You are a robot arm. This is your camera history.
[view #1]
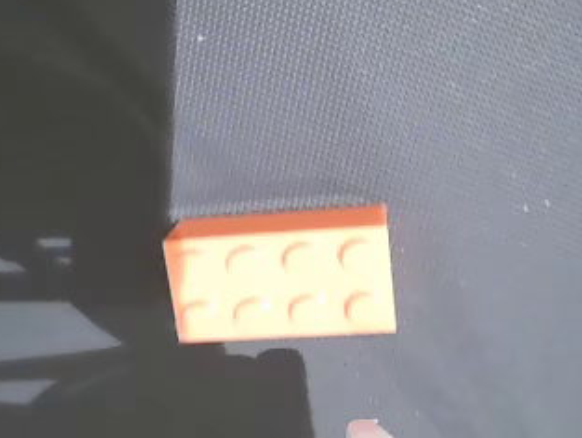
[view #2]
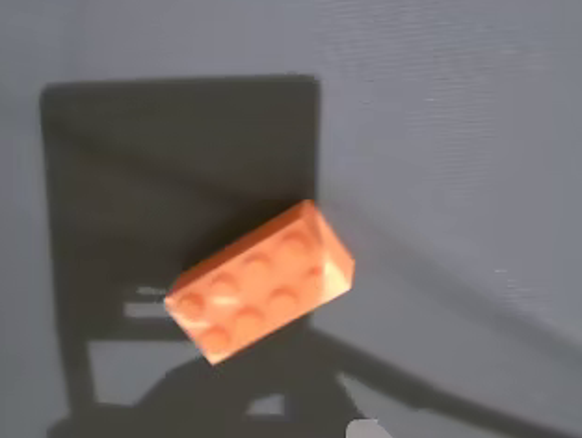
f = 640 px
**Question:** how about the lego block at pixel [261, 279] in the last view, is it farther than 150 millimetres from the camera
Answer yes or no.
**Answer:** No

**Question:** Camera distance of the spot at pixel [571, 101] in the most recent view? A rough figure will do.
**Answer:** It's 103 millimetres away.

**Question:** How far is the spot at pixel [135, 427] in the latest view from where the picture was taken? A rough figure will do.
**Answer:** Around 135 millimetres.

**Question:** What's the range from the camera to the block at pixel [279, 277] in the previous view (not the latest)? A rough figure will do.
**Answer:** Maybe 85 millimetres.

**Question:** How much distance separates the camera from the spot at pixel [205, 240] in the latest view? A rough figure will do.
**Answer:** Roughly 120 millimetres from the viewpoint.

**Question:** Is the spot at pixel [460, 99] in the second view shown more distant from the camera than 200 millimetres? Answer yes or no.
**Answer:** No

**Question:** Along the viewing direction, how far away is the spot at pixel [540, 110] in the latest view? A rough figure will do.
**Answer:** It's about 104 millimetres away.

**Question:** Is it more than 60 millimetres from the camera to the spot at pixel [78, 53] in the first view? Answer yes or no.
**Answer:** Yes

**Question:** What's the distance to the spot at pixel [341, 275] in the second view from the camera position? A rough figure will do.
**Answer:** Looks like 106 millimetres.

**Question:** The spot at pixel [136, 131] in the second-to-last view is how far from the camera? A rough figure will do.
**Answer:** 93 millimetres, roughly.

